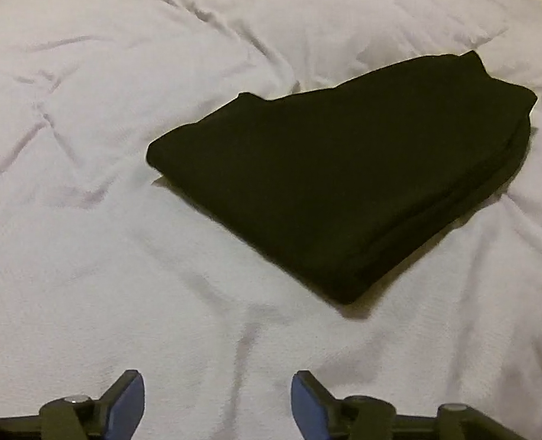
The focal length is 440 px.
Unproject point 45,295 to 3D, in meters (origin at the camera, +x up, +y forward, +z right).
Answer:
(-0.048, 0.268, -0.150)

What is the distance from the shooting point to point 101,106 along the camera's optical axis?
49.2cm

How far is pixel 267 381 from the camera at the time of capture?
23.1 cm

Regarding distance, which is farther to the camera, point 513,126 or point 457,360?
point 513,126

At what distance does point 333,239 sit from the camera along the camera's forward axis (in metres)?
0.298

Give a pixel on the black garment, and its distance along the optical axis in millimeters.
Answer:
[341,174], 364 millimeters

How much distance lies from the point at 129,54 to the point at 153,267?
433 mm

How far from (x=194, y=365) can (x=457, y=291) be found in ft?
0.607

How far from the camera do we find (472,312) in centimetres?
27.8

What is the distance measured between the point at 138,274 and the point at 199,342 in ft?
0.235

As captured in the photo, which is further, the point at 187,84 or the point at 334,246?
the point at 187,84

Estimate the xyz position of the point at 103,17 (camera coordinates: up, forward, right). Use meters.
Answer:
(0.388, 0.731, -0.297)

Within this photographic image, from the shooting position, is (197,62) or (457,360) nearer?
(457,360)

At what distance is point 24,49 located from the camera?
636 millimetres

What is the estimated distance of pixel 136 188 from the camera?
14.66 inches

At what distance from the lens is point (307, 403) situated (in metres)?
0.117

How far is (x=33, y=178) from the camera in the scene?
38.6 centimetres

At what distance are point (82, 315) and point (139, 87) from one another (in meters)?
0.355
